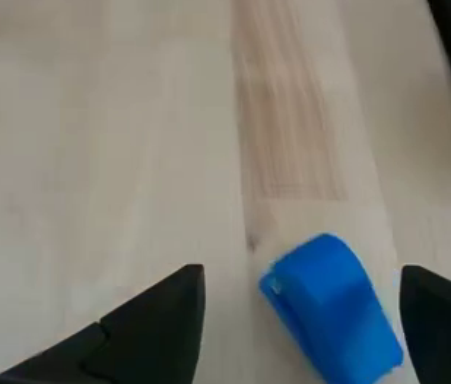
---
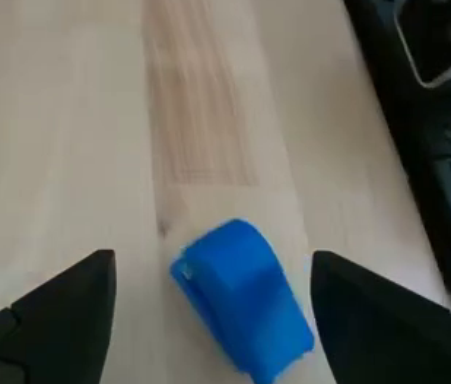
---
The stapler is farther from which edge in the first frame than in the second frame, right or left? Left.
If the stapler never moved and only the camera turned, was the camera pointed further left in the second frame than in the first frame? No.
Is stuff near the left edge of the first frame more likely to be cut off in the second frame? Yes.
